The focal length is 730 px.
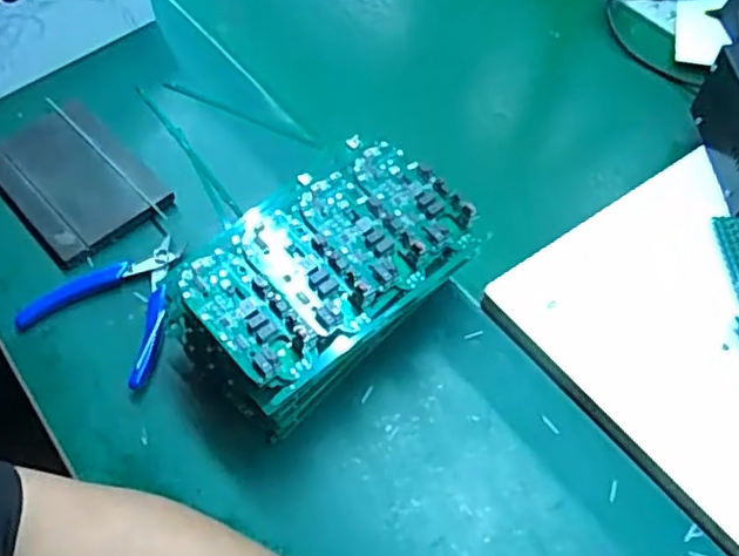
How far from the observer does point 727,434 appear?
48.4 centimetres

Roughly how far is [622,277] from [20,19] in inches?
20.96

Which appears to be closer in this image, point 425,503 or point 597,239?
point 425,503

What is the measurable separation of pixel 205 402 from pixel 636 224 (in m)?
0.355

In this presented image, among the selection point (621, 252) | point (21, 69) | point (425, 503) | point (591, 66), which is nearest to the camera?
point (425, 503)

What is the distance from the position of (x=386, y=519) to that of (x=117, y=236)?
0.298m

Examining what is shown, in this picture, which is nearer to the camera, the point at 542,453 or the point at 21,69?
the point at 542,453

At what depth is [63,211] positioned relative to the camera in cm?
56.9

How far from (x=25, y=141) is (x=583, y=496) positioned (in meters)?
0.509

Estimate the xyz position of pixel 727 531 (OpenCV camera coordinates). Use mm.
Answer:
(225, 159, 454)

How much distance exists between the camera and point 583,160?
1.027 meters

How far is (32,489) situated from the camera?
1.270 feet

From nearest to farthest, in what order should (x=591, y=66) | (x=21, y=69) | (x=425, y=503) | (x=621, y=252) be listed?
(x=425, y=503) < (x=621, y=252) < (x=21, y=69) < (x=591, y=66)

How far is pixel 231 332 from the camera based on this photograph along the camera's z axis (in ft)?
1.424

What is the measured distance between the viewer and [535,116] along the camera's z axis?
3.455 ft

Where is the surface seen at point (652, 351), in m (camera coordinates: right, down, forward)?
(0.203, 0.052, 0.519)

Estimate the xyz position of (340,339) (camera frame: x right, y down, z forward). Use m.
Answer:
(-0.017, 0.038, 0.444)

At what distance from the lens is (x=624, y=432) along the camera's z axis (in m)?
0.492

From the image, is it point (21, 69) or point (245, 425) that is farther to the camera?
point (21, 69)

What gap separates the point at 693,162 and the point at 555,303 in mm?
206

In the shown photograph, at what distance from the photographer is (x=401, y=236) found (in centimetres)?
47.9

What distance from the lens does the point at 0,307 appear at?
0.533 m
